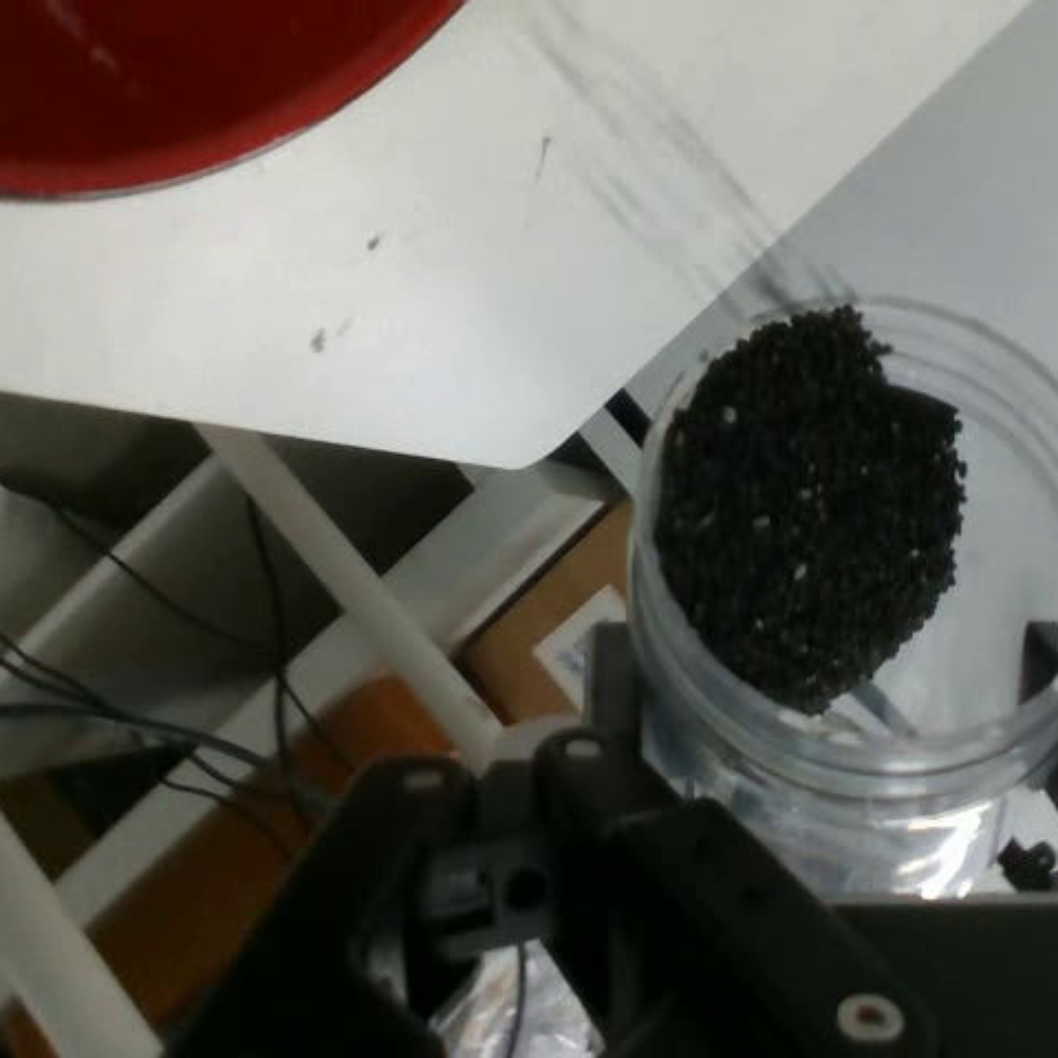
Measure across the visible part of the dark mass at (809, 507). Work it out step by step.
Physical size: about 4.7 cm
Endpoints: (695, 393), (922, 620)
Size in pixels = sqrt((922 - 695)^2 + (620 - 393)^2) = 321 px
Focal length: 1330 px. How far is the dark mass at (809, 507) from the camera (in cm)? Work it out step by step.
Depth = focal length * physical size / size in pixels = 1330 * 4.7 / 321 = 19.5 cm
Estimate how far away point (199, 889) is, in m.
1.197
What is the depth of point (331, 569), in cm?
113.6
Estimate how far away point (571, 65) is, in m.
0.434
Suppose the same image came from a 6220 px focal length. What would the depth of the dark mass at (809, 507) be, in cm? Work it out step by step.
Depth = focal length * physical size / size in pixels = 6220 * 4.7 / 321 = 91.1 cm
